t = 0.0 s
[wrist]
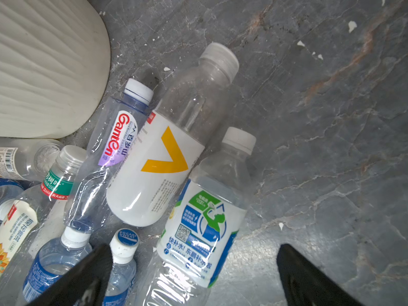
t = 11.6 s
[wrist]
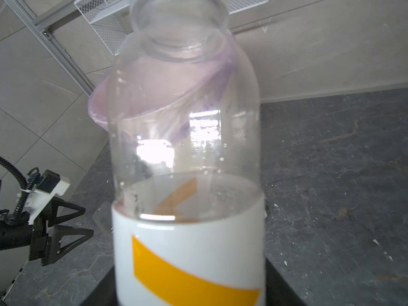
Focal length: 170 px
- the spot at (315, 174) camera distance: 41 centimeters
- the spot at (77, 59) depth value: 68 centimeters
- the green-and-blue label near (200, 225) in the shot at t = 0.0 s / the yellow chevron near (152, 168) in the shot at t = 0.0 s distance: 6 centimeters
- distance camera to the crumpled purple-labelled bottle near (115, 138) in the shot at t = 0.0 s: 18 centimeters
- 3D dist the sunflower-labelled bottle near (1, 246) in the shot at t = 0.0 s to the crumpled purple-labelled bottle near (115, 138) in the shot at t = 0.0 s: 20 centimeters
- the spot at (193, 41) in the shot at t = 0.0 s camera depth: 22 centimeters
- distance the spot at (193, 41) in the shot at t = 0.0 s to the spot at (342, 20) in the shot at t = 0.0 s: 16 centimeters
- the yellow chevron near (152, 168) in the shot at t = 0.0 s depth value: 15 centimeters
